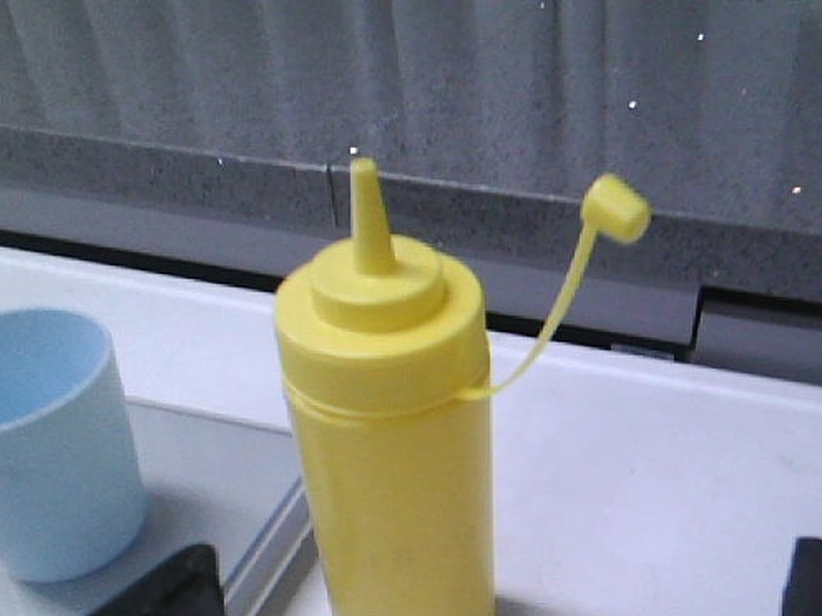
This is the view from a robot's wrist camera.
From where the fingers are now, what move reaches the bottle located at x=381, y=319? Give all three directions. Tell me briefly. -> Should be 36 mm to the left, 9 mm up and 111 mm forward.
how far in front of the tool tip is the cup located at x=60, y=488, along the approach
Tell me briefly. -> The cup located at x=60, y=488 is 155 mm ahead.
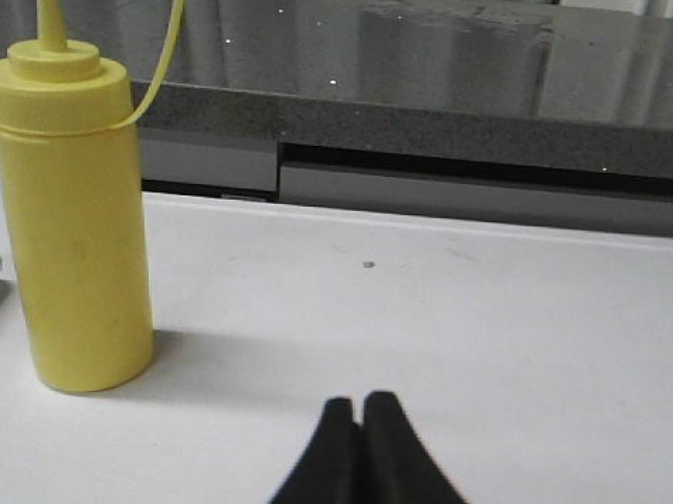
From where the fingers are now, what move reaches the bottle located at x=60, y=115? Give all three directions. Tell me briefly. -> Should be 131 mm to the left, 23 mm up and 201 mm forward.
